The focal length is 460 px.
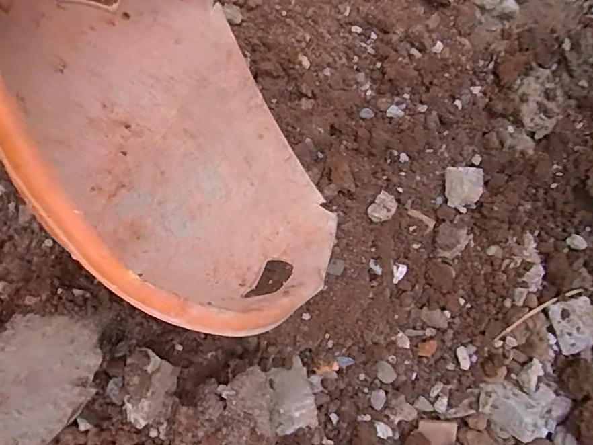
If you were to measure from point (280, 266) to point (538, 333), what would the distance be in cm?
53.6

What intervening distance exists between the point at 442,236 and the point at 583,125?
0.425 meters

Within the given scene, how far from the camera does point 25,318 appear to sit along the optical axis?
0.504 metres

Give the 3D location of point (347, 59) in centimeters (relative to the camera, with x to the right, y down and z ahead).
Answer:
(9.5, -30.1, 85.1)

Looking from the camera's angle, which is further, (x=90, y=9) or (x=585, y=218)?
(x=585, y=218)

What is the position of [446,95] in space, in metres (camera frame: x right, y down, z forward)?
(0.276, -0.235, 0.850)

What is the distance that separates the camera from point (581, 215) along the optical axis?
2.978ft

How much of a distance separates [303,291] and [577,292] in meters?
0.682

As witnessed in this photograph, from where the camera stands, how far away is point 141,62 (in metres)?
0.529

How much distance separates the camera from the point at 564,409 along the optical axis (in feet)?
2.787

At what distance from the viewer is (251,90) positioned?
2.091ft

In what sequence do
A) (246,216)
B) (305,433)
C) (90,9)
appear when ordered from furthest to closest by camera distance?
1. (305,433)
2. (246,216)
3. (90,9)

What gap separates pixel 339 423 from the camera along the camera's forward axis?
2.513 ft

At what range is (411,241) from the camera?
2.743 ft

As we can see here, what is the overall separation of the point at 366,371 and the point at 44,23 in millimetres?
654

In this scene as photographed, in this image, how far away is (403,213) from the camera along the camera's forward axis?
2.754 feet

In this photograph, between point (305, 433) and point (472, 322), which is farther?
point (472, 322)

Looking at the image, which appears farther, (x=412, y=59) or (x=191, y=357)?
(x=412, y=59)

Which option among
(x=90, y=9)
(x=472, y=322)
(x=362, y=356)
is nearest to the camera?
(x=90, y=9)

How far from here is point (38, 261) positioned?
0.578 m

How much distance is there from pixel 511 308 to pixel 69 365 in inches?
29.50

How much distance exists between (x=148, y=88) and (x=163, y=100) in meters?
0.021

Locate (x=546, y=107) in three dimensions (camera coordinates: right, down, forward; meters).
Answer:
(0.474, -0.218, 0.871)
